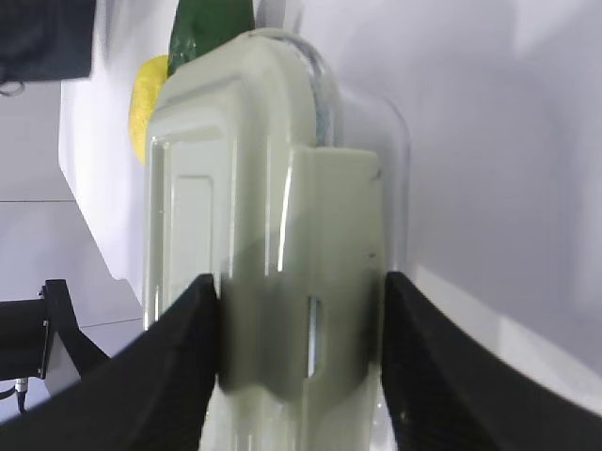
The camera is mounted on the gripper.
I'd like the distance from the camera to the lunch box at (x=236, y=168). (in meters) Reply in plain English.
The lunch box at (x=236, y=168) appears at a camera distance of 0.107 meters.

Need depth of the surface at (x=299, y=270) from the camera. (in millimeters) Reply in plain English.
Measured from the camera, the surface at (x=299, y=270) is 97 millimeters away.

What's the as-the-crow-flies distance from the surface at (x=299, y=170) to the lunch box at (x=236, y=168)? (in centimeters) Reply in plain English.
Going straight from the surface at (x=299, y=170) to the lunch box at (x=236, y=168) covers 1.8 centimeters.

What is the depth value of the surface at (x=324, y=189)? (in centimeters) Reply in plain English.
Seen from the camera, the surface at (x=324, y=189) lies at a depth of 9.8 centimeters.

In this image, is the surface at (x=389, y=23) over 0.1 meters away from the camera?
Yes.

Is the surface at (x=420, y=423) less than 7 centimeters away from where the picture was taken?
No.

